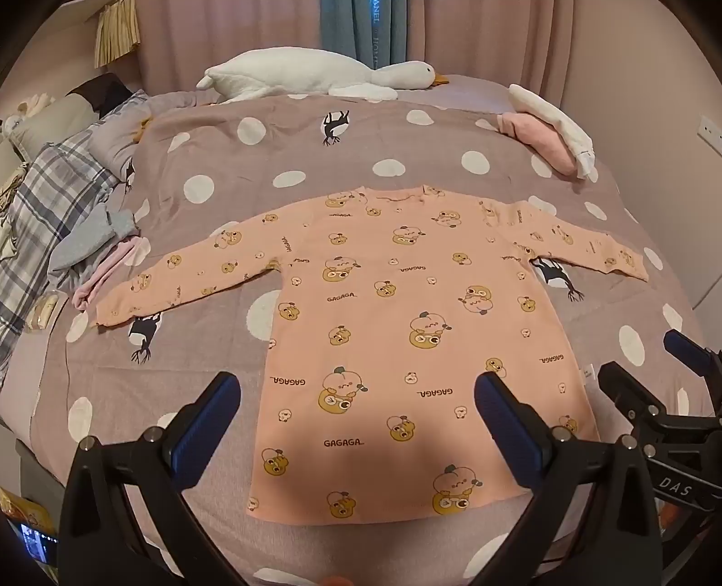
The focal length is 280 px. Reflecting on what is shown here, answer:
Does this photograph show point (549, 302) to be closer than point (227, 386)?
No

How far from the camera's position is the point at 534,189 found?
1.602 ft

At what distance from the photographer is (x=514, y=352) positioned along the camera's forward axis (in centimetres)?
27.1

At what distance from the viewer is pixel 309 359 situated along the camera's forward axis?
0.272m

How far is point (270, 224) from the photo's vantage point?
416 mm

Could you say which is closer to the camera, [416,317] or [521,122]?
[416,317]

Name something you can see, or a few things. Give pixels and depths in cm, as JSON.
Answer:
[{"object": "white plush goose", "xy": [314, 74], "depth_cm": 56.8}, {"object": "small peach long-sleeved shirt", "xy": [405, 316], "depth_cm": 30.4}]

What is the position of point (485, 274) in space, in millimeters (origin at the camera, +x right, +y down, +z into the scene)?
(164, -25, 341)

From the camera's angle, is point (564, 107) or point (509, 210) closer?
point (509, 210)

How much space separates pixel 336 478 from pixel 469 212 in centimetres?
41.8

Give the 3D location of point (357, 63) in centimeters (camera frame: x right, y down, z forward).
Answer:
(-0.9, -70.8, 64.8)

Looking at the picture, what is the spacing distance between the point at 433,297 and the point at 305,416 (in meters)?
0.192

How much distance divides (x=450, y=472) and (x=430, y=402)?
0.232ft

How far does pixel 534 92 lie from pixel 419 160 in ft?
3.947

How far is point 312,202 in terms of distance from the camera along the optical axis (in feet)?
1.474

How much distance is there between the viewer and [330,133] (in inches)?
21.45

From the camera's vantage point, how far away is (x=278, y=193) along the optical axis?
1.564ft

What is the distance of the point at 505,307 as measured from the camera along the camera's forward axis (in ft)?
1.012
